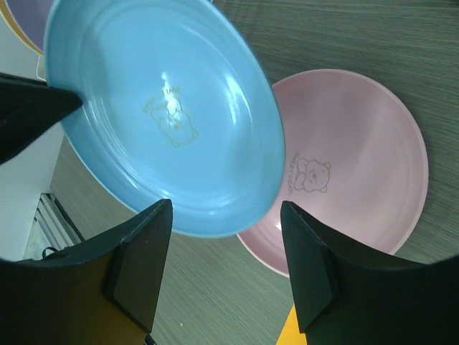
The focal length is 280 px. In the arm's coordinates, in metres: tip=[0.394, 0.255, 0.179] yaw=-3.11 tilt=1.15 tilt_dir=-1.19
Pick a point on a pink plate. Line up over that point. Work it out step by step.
Pink plate: pixel (357, 167)
Where the gripper would land: (266, 208)
Gap right in the picture ≈ 0.033 m
Gap up in the picture ≈ 0.040 m
Picture right, in the arm's axes = (cos(yaw), sin(yaw)) = (cos(-3.11), sin(-3.11)) = (-1.000, -0.032)
Picture up, in the arm's axes = (-sin(yaw), cos(yaw)) = (0.032, -1.000)
Move = gap right × picture right + gap up × picture up = 0.033 × (-1.000, -0.032) + 0.040 × (0.032, -1.000) = (-0.032, -0.041) m
New position = tip + move = (0.394, 0.255) + (-0.032, -0.041) = (0.362, 0.214) m
Length of the move = √((-0.032)² + (-0.041)²) = 0.052 m
Already lined up (within 0.02 m)? 0.052 ≥ 0.02, so no
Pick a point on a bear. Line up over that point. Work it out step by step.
Bear: pixel (313, 174)
Where the gripper would land: (266, 208)
Gap right in the picture ≈ -0.009 m (as if seen from straight overhead; perspective puts the point's pixel right of the landing spot)
Gap up in the picture ≈ 0.037 m
Picture right, in the arm's axes = (cos(yaw), sin(yaw)) = (cos(-3.11), sin(-3.11)) = (-1.000, -0.032)
Picture up, in the arm's axes = (-sin(yaw), cos(yaw)) = (0.032, -1.000)
Move = gap right × picture right + gap up × picture up = -0.009 × (-1.000, -0.032) + 0.037 × (0.032, -1.000) = (0.010, -0.037) m
New position = tip + move = (0.394, 0.255) + (0.010, -0.037) = (0.404, 0.218) m
Length of the move = √(0.010² + (-0.037)²) = 0.038 m
Already lined up (within 0.02 m)? 0.038 ≥ 0.02, so no
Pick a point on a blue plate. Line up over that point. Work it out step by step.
Blue plate: pixel (177, 122)
Where the gripper would land: (266, 208)
Gap right in the picture ≈ -0.061 m
Gap up in the picture ≈ 0.064 m
Picture right, in the arm's axes = (cos(yaw), sin(yaw)) = (cos(-3.11), sin(-3.11)) = (-1.000, -0.032)
Picture up, in the arm's axes = (-sin(yaw), cos(yaw)) = (0.032, -1.000)
Move = gap right × picture right + gap up × picture up = -0.061 × (-1.000, -0.032) + 0.064 × (0.032, -1.000) = (0.063, -0.062) m
New position = tip + move = (0.394, 0.255) + (0.063, -0.062) = (0.457, 0.193) m
Length of the move = √(0.063² + (-0.062)²) = 0.088 m
Already lined up (within 0.02 m)? 0.088 ≥ 0.02, so no
